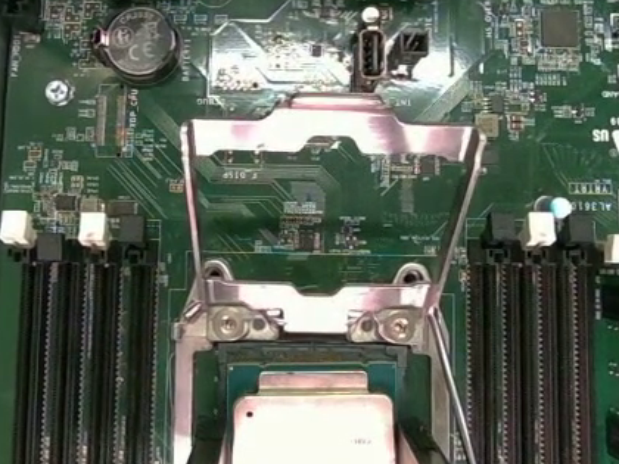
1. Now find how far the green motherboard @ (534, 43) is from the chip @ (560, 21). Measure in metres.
0.011 m
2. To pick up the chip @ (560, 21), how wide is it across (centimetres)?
1.1 cm
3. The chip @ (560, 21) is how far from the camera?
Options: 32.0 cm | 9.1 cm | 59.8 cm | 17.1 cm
17.1 cm
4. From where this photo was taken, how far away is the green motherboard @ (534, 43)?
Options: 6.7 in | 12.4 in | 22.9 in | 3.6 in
6.7 in
